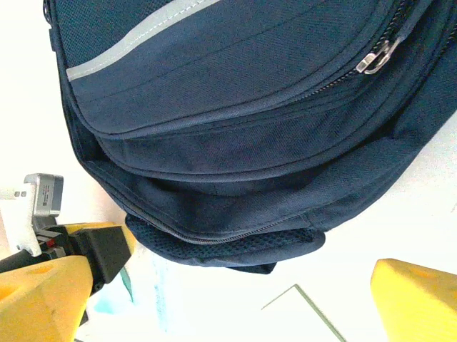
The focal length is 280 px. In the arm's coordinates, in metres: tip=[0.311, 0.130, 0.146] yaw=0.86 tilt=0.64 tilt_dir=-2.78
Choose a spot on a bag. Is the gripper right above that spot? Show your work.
Bag: pixel (293, 96)
Spot straight below the gripper: (299, 216)
Error right in the image ≈ -0.003 m
Error up in the image ≈ 0.061 m
Image right, in the arm's axes = (cos(yaw), sin(yaw)) = (cos(0.86), sin(0.86)) = (0.652, 0.758)
Image up, in the arm's axes = (-sin(yaw), cos(yaw)) = (-0.758, 0.652)
Move = error right · image right + error up · image up = -0.003 · (0.652, 0.758) + 0.061 · (-0.758, 0.652) = (-0.048, 0.037) m
Goal = tip + move = (0.311, 0.130) + (-0.048, 0.037) = (0.263, 0.167) m
Distance to move = √((-0.048)² + 0.037²) = 0.061 m
Lined up (within 0.02 m)? 0.061 ≥ 0.02, so no
